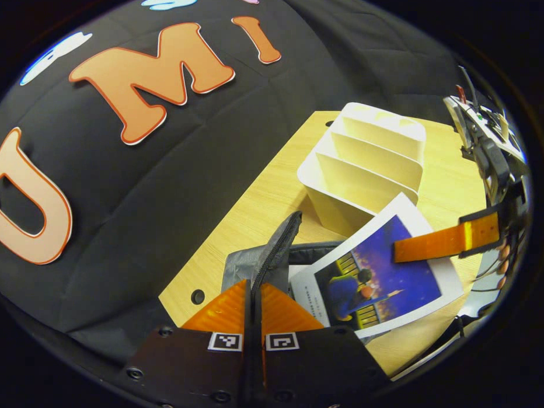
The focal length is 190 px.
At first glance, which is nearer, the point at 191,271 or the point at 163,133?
the point at 163,133

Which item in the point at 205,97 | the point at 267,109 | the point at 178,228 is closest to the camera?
the point at 205,97

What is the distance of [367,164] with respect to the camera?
42.6 cm

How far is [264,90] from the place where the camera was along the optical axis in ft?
1.826

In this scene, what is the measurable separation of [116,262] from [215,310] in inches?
18.04

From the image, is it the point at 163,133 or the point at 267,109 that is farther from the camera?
the point at 267,109

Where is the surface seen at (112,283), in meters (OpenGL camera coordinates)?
(-0.436, -0.257, -0.332)

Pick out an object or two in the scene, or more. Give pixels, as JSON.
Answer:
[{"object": "schoolbag", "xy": [250, 264]}]

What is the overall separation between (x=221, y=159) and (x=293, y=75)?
0.580 metres

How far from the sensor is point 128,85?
0.719ft

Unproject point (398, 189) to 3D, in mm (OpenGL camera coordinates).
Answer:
(261, 34, -315)

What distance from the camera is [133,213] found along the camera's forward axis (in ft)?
1.156

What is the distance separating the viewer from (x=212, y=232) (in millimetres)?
606

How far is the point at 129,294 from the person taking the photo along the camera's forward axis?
0.387 m

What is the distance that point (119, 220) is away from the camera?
1.065ft

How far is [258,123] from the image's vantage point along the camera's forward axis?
59.6 centimetres

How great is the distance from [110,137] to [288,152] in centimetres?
62.9

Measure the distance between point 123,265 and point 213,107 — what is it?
0.555 metres
